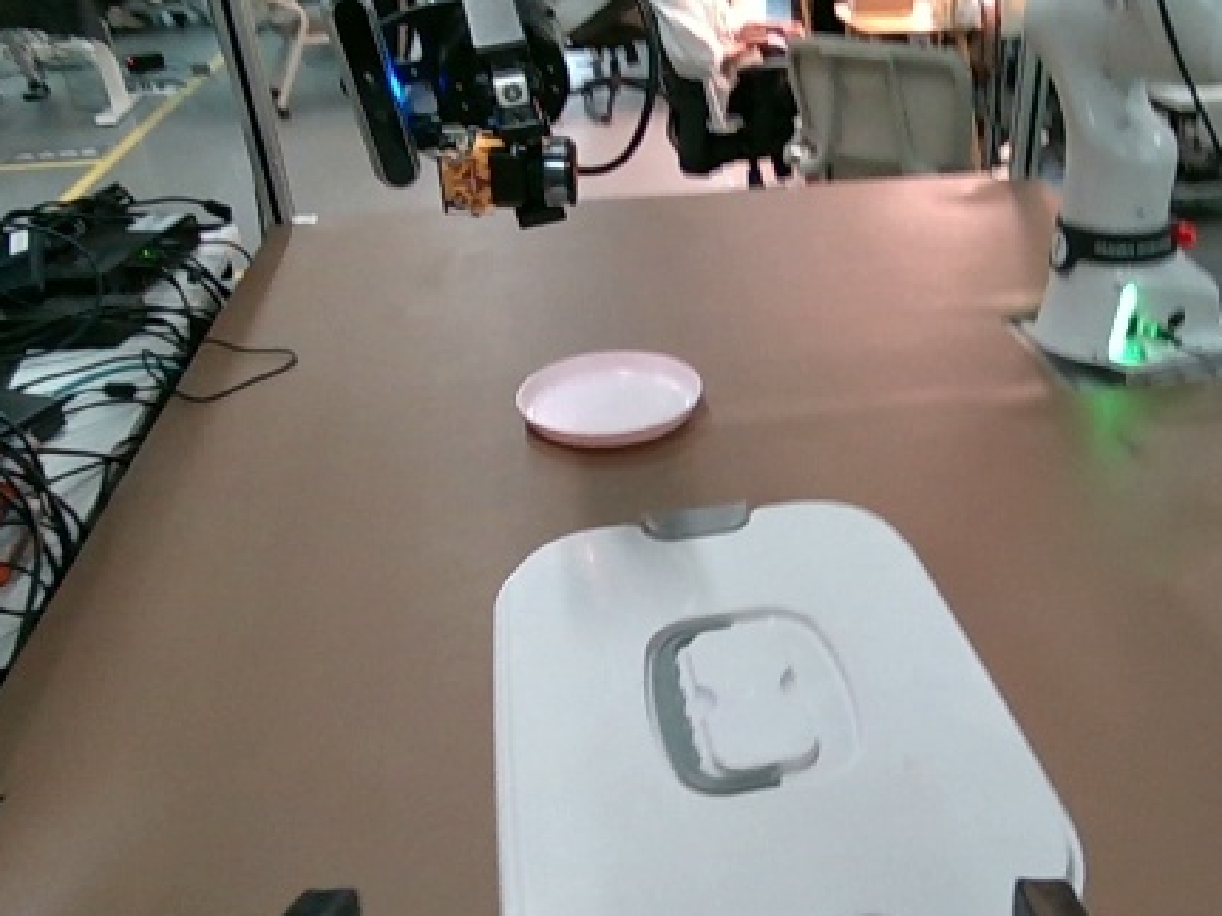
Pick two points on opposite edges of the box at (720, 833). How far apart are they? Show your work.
Actual span ≈ 23.7 cm
Edge pixels: (499, 862), (1050, 790)
Span in the image = √((1050 − 499)² + (862 − 790)²) = 556 px
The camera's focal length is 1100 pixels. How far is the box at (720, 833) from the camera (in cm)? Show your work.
Depth = focal length × actual span ÷ span in the image = 1100 × 23.7 ÷ 556 = 46.9 cm
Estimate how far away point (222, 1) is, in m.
1.449
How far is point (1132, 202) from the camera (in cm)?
111.5
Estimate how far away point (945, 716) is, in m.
0.521
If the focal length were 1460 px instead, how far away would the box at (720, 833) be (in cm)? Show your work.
Depth = focal length × actual span ÷ span in the image = 1460 × 23.7 ÷ 556 = 62.2 cm
